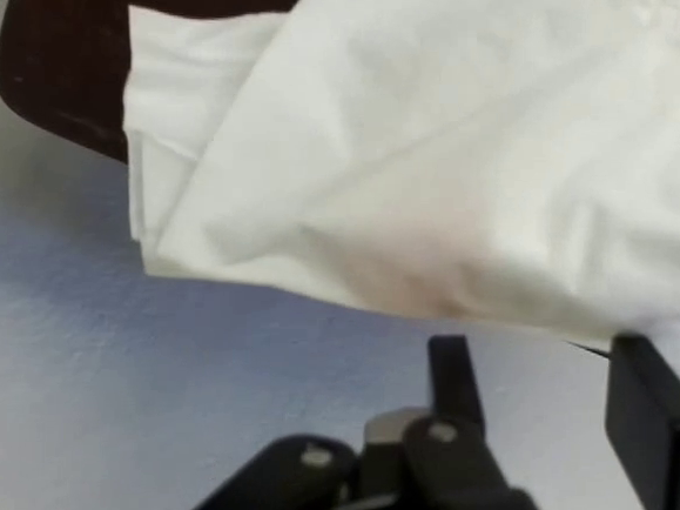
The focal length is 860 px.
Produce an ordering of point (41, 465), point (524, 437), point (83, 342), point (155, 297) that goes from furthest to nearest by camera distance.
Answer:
point (524, 437), point (155, 297), point (83, 342), point (41, 465)

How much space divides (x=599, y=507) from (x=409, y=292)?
0.84 metres

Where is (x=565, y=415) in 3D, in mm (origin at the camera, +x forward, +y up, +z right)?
(961, -183, 257)

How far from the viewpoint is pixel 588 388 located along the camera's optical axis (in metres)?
1.01

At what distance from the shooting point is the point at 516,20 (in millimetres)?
162

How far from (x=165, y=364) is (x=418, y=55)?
604 millimetres

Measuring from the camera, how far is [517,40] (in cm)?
16.1

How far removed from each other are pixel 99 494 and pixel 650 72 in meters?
0.58

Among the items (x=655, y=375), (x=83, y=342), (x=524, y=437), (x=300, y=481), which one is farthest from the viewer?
(x=524, y=437)

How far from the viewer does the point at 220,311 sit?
79.6 cm

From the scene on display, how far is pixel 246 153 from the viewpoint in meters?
0.16

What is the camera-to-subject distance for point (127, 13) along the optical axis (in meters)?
0.43

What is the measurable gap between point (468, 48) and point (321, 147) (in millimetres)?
33

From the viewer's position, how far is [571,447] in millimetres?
935

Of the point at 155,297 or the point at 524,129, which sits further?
the point at 155,297

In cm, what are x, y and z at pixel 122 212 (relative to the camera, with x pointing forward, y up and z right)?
(80.7, 3.9, -19.9)

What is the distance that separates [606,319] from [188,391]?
60.9 cm

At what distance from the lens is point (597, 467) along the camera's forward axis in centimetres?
94.1

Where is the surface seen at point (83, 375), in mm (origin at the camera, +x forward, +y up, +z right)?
(688, -95, -201)

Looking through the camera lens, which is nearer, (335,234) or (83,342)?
(335,234)

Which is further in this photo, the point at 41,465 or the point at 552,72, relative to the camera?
the point at 41,465

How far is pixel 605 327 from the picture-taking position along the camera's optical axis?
0.16 metres

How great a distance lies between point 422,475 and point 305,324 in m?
0.73
